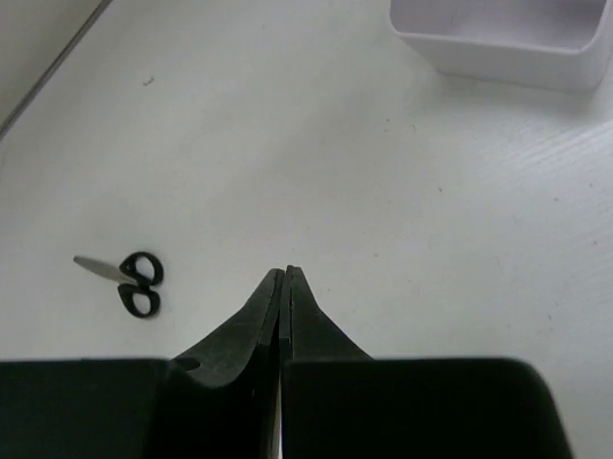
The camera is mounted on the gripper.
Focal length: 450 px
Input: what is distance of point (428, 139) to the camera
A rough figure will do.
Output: Around 28 cm.
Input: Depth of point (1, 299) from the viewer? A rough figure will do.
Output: 62 cm.
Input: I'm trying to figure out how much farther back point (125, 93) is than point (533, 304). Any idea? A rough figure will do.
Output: 21 cm more distance.
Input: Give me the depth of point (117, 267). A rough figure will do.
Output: That's 46 cm.
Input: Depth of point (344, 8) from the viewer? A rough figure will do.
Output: Close to 31 cm.
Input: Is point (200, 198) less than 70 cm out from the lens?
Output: Yes.
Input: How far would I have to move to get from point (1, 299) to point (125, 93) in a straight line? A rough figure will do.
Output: My estimate is 37 cm.
